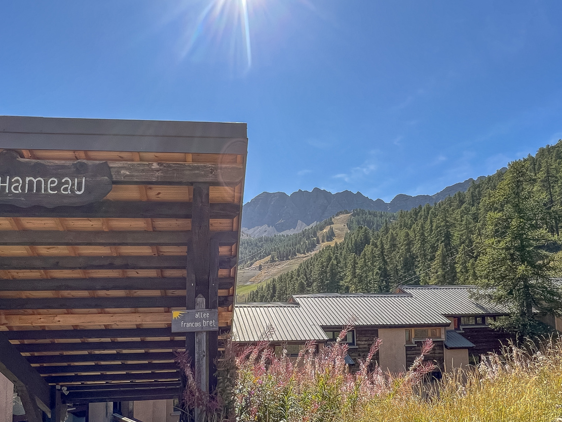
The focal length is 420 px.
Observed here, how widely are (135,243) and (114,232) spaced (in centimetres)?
26

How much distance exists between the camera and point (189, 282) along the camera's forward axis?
3.92 metres

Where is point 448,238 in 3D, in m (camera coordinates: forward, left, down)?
(63.24, -23.71, 4.41)

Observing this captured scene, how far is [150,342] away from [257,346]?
2.98 m

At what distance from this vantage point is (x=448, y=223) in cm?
6697

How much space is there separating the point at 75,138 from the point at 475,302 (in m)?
28.3

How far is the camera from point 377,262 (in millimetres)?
66926

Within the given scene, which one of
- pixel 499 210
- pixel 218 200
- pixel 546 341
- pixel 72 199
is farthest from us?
pixel 499 210

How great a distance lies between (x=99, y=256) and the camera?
4.68 m

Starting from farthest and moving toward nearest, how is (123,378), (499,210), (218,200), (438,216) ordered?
1. (438,216)
2. (499,210)
3. (123,378)
4. (218,200)

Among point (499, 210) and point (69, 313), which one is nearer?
point (69, 313)

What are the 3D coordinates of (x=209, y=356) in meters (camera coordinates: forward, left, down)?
(3.87, 0.70, 1.41)

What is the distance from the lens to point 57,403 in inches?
291

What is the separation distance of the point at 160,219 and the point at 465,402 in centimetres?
347

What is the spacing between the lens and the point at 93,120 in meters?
3.56

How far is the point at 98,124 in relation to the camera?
3.56 meters

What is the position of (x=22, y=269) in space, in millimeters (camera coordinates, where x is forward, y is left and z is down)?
(4541, 2969, 668)

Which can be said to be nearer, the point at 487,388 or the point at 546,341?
the point at 487,388

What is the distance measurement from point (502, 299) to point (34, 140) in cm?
2708

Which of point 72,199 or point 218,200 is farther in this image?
point 218,200

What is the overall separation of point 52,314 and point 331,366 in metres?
3.83

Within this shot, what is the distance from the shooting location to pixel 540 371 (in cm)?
560

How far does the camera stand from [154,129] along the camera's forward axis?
3614 millimetres
